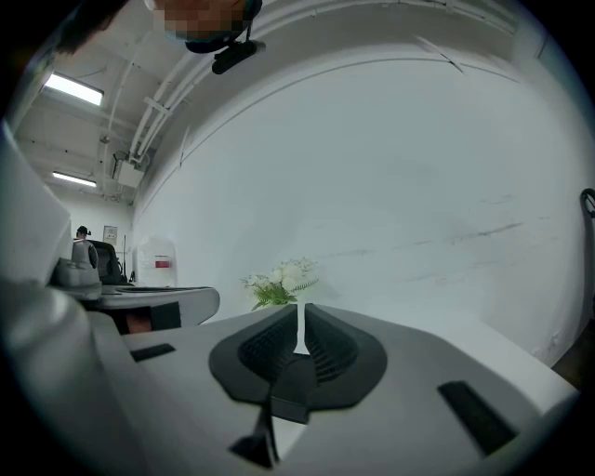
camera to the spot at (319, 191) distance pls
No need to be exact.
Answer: Approximately 49 centimeters.
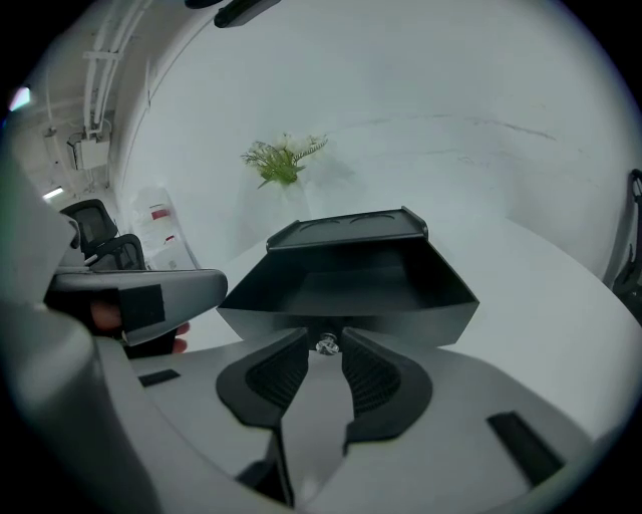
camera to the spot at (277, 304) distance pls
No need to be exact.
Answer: Approximately 19 centimeters.
